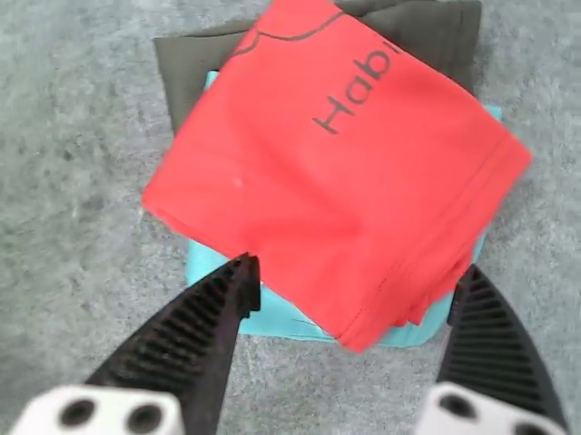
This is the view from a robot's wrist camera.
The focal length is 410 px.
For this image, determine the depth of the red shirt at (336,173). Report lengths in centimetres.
19.2 centimeters
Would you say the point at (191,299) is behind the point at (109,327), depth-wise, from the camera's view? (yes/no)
No
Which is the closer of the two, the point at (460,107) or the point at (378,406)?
The point at (460,107)
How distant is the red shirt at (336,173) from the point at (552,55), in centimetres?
18.2 centimeters
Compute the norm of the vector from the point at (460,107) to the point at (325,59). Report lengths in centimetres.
6.8 centimeters
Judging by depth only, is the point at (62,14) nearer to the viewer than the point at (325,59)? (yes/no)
No
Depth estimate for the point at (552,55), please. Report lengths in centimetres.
26.2 centimeters
